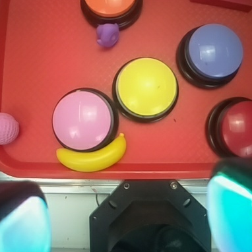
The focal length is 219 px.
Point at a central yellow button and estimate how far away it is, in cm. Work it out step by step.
Pixel: (146, 88)
Endpoints: (145, 57), (145, 122)
Size in the image = 122 − 57 = 65 px
Actual size ≈ 7.8 cm
Depth = focal length × actual size / size in the image = 219 × 7.8 / 65 = 26.3 cm
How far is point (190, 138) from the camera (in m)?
0.288
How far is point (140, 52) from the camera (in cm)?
29.8
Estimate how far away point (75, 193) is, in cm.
28.2
